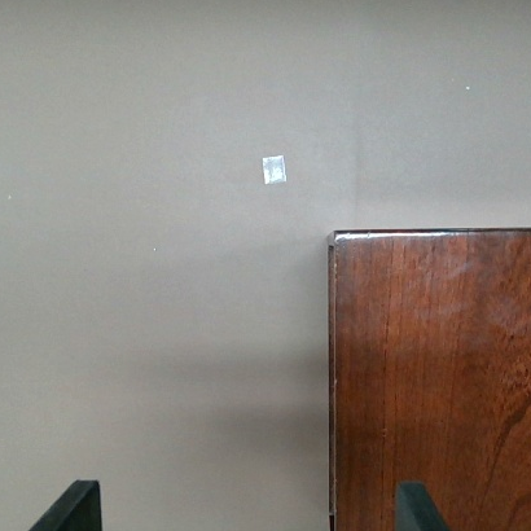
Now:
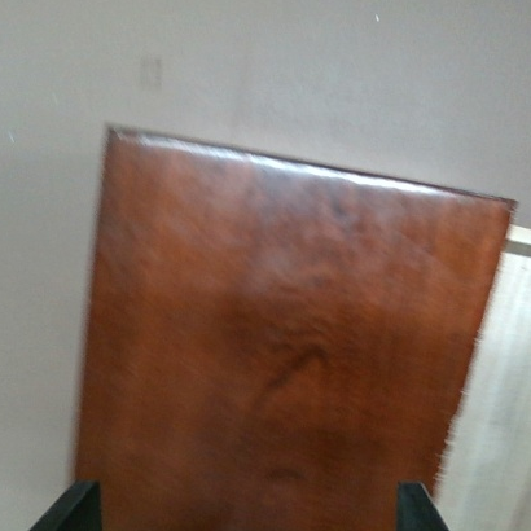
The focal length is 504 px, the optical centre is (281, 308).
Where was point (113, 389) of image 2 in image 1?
[367, 455]
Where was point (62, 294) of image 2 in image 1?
[221, 381]
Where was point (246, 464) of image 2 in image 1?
[497, 497]
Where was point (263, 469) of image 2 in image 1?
[513, 498]
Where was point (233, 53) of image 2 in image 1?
[347, 140]
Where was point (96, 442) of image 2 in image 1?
[357, 506]
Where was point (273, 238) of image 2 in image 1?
[494, 297]
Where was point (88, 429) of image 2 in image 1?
[348, 496]
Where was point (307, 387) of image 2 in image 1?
out of view
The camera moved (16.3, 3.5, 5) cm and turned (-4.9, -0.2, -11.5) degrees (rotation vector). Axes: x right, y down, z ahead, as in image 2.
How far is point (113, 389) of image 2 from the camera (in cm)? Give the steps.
Match in image 1: (367, 455)
Lens distortion: small
With the camera's turn undone = (367, 455) rotated by (4.9, 0.2, 11.5) degrees = (341, 424)
Disparity in x = 341 - 113 = 228 px
Pixels from centre = 341 - 281 = 60 px
Depth = (focal length × move right - pixels from centre × move ahead) / disparity = (504 × 16.3 - 60 × 5) / 228 = (8215.2 - 300) / 228 = 7915.2 / 228 = 34.7 cm
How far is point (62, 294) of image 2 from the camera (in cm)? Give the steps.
Match in image 1: (221, 381)
Lens distortion: small
With the camera's turn undone = (221, 381) rotated by (4.9, 0.2, 11.5) degrees = (214, 325)
Disparity in x = 214 - 62 = 152 px
Pixels from centre = 214 - 281 = -67 px
Depth = (focal length × move right - pixels from centre × move ahead) / disparity = (504 × 16.3 - (-67) × 5) / 152 = (8215.2 - (-335)) / 152 = 8550.2 / 152 = 56.3 cm
